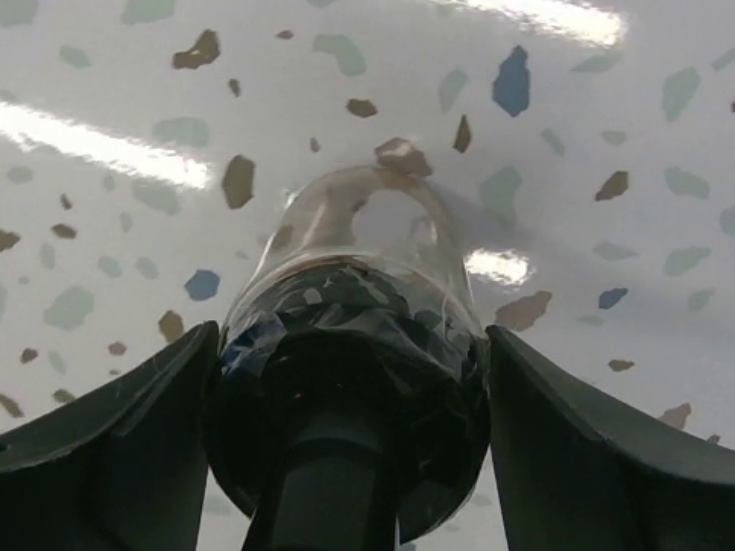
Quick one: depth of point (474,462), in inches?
about 4.6 in
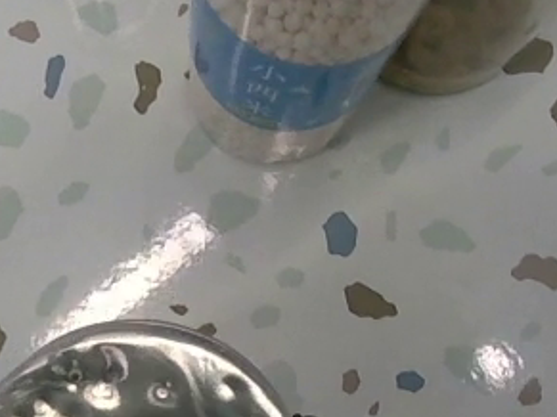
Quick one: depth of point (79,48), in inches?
about 10.8 in
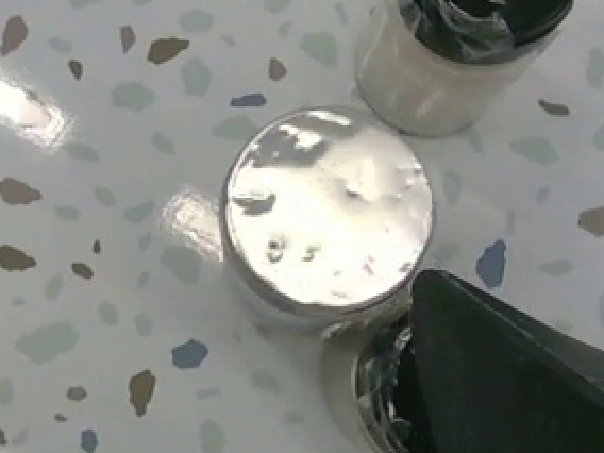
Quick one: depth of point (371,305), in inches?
about 8.9 in
